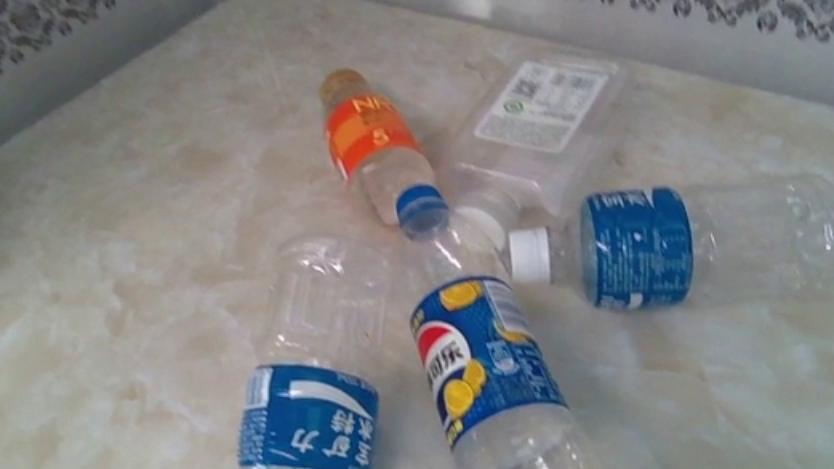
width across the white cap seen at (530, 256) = 2.0 cm
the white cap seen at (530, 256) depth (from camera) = 33.9 cm
